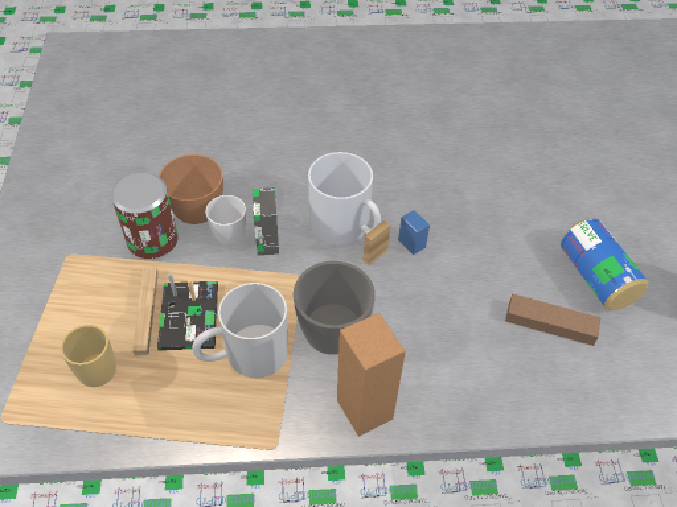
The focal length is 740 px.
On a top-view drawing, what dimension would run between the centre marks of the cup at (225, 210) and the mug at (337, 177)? 17 cm
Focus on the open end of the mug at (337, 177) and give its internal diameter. 9 cm
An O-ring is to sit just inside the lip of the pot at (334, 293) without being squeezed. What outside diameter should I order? 9 cm
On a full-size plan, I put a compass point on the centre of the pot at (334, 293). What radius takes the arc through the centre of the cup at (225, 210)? 22 cm
